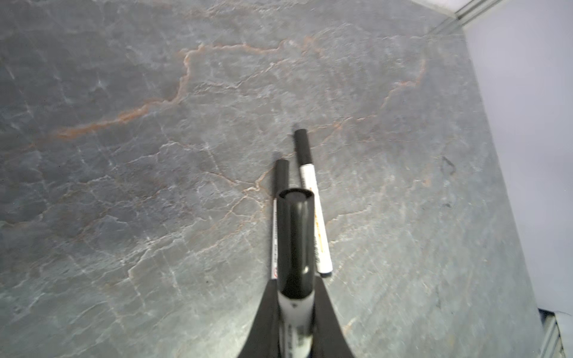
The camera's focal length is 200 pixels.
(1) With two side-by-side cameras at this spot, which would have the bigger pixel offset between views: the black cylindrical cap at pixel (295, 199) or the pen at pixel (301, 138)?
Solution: The black cylindrical cap.
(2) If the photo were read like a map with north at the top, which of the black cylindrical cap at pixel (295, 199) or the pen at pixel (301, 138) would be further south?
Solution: The black cylindrical cap.
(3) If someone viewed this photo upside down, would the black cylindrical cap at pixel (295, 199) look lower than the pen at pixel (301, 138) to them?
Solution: No.
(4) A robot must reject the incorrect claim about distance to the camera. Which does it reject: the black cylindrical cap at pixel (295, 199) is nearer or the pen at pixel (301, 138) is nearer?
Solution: The pen is nearer.
